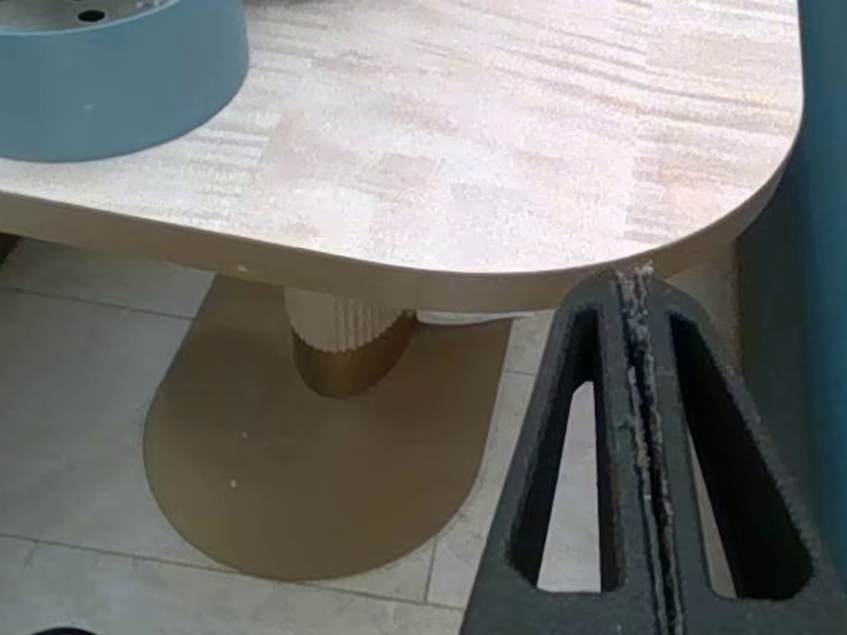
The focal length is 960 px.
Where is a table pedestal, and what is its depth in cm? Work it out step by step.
Pixel: (306, 481)
Endpoints: (151, 413), (479, 464)
Size in the image = √((479 − 151)² + (464 − 413)²) = 332 px
Real size ≈ 36.1 cm
Distance from the camera = focal length × real size ÷ size in the image = 960 × 36.1 ÷ 332 = 104.4 cm
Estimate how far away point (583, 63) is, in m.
0.381
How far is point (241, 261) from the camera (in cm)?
31.8
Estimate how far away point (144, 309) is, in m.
1.144
